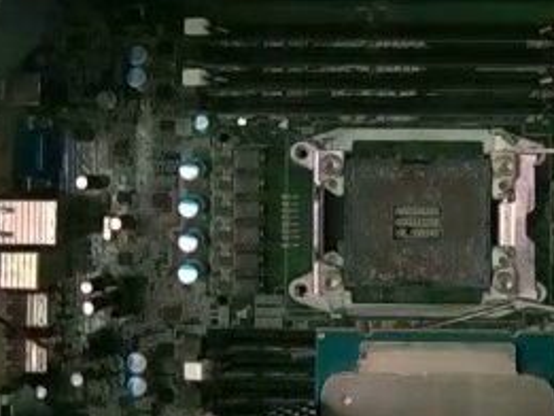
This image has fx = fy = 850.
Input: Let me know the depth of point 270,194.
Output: 34.8 cm
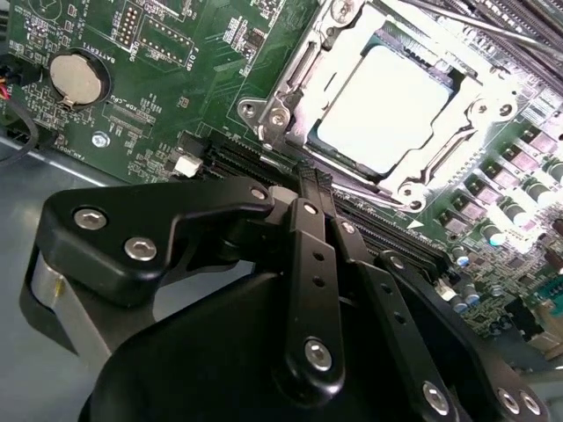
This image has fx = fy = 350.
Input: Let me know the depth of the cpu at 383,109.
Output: 14.0 cm
